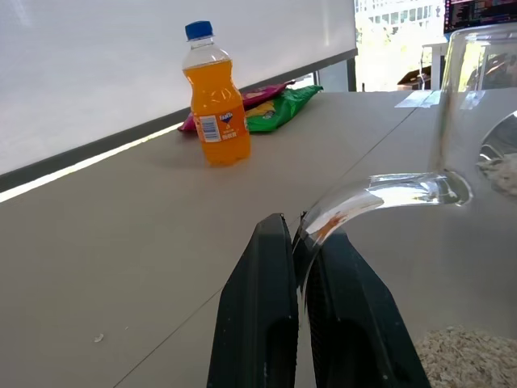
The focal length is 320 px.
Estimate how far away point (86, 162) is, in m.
0.656
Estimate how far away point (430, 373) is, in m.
0.129
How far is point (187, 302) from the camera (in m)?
0.204
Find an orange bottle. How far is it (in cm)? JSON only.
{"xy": [216, 99], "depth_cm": 37.4}
